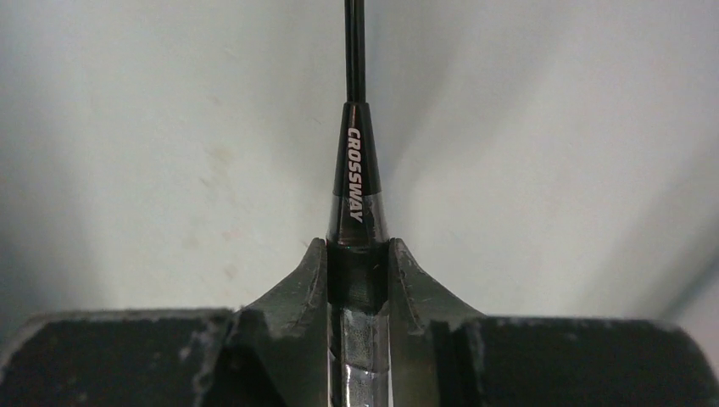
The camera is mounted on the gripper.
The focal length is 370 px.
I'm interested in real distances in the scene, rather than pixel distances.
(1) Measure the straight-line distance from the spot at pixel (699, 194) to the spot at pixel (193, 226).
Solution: approximately 27.1 centimetres
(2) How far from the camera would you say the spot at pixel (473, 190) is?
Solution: approximately 18.0 centimetres
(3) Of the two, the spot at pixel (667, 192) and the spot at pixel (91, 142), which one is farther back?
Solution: the spot at pixel (667, 192)
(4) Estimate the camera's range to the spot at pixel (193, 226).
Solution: approximately 16.1 centimetres
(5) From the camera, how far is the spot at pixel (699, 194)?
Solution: approximately 20.6 centimetres
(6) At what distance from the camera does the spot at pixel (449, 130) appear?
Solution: approximately 17.1 centimetres
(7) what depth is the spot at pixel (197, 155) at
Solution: approximately 15.4 centimetres
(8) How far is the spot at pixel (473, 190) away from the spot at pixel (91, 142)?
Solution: approximately 16.8 centimetres
